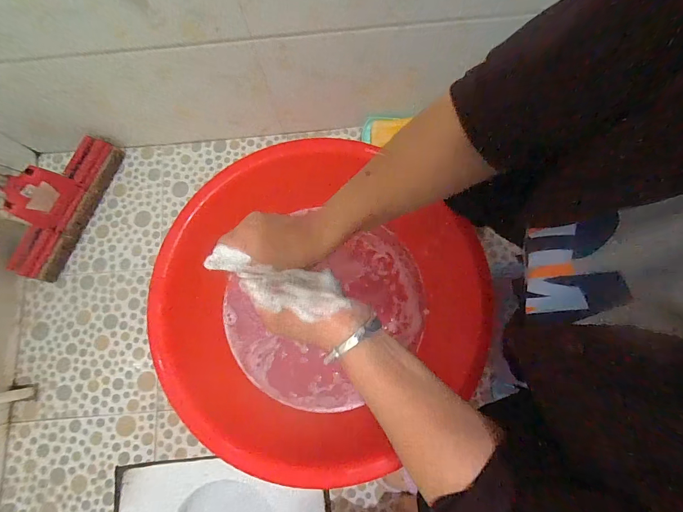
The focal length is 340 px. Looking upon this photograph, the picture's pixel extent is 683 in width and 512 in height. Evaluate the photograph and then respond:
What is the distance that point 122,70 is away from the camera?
1.885 ft

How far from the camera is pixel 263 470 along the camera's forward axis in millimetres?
490

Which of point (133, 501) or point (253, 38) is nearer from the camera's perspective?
point (253, 38)

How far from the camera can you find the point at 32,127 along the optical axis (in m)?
0.691

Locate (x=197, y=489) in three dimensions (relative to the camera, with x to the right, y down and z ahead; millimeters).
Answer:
(-286, 464, 671)

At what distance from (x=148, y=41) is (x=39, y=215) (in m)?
0.400

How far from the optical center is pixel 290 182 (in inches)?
24.00

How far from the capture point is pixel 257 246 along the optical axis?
317 mm

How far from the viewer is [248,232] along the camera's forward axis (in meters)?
0.319

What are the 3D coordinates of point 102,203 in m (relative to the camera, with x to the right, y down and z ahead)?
(-0.539, -0.117, 0.762)

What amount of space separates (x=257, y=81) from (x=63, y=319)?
0.638 meters

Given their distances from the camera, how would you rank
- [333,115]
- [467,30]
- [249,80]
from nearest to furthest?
1. [467,30]
2. [249,80]
3. [333,115]

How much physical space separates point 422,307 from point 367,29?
51.3cm

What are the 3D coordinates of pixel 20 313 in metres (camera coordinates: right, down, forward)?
(-0.680, 0.122, 0.715)

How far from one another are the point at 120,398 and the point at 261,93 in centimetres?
67.5

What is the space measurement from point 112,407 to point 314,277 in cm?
63.1

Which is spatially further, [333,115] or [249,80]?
[333,115]

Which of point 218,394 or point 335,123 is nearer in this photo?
point 218,394

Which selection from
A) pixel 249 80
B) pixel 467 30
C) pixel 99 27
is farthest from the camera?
pixel 249 80

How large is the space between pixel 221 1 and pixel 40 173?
1.572 feet

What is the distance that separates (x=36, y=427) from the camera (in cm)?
67.0

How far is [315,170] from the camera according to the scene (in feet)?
1.996

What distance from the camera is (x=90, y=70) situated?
22.41 inches
